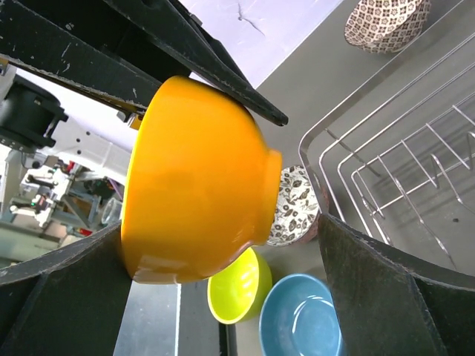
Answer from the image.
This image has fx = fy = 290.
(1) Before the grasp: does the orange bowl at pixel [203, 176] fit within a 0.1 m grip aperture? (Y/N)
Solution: Y
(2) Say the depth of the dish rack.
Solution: approximately 0.356 m
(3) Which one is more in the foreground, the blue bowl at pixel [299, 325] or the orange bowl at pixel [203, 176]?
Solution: the orange bowl
